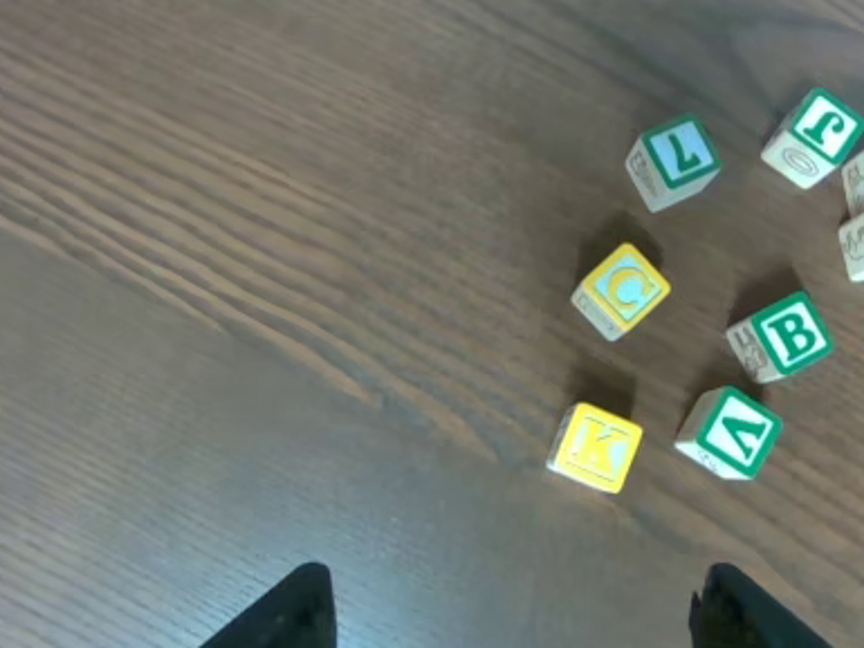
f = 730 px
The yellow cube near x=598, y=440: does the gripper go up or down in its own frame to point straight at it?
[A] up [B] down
[B] down
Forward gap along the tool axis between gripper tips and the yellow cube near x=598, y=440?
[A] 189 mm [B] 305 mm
[A] 189 mm
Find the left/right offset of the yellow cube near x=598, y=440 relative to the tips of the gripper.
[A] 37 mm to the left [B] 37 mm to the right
[B] 37 mm to the right
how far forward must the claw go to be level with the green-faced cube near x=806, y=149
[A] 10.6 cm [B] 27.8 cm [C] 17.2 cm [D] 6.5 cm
[B] 27.8 cm
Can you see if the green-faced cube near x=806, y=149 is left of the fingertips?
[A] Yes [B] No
[B] No
